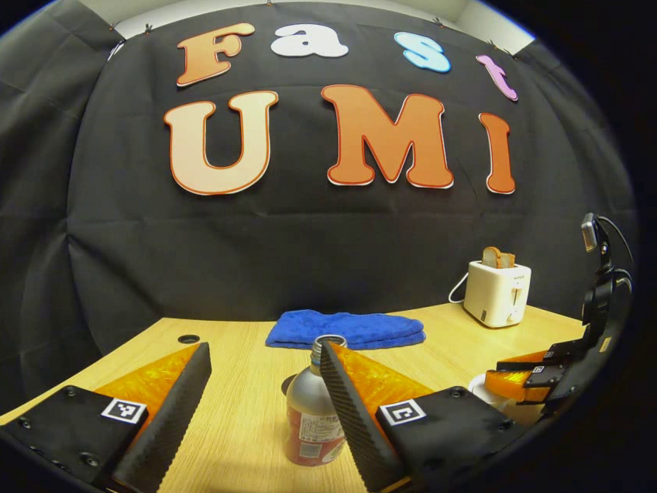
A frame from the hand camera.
The point at (x=328, y=124) and the point at (x=435, y=271): which one is nearer to the camera?
It looks like the point at (x=328, y=124) is nearer.
The point at (x=368, y=346) and the point at (x=351, y=139): which one is nearer to the camera?
It looks like the point at (x=368, y=346) is nearer.
Quick one: depth of the point at (x=126, y=322)?
Maybe 46.1 centimetres.
Looking at this photo, what's the depth of the point at (x=438, y=329)?
Around 48.8 centimetres.
How far into the scene is the point at (x=197, y=167), counting from the camera?
Depth: 45.2 centimetres.
